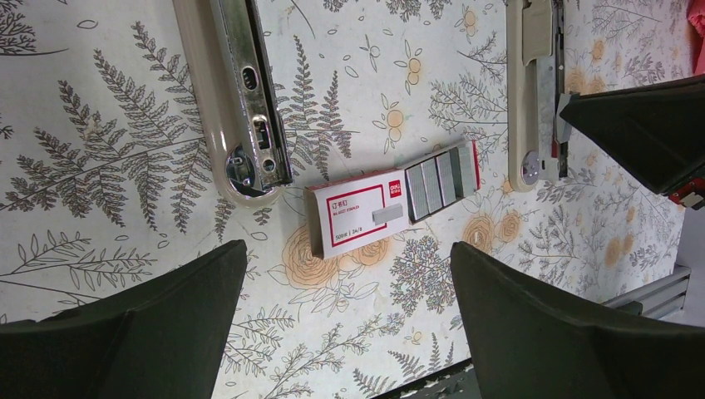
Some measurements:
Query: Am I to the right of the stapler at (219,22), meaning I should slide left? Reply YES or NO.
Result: YES.
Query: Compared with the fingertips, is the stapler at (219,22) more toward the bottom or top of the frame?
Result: Top.
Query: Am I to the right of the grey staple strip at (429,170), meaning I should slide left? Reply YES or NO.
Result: NO.
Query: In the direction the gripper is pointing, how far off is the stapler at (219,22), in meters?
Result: ~0.066 meters.
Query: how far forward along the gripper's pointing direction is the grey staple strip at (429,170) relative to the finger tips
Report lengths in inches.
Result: ~3.4 inches.
